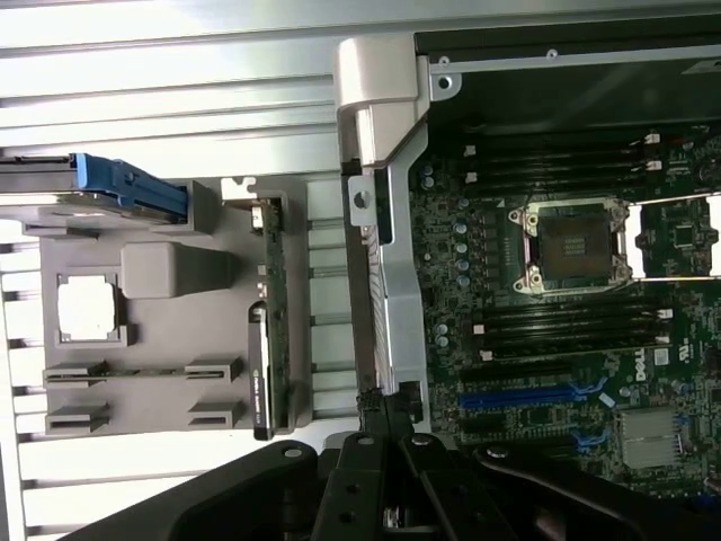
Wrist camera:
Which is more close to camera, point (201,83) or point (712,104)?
point (712,104)
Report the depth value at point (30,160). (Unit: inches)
approx. 8.3 inches
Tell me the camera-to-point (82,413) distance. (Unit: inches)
approx. 13.5 inches
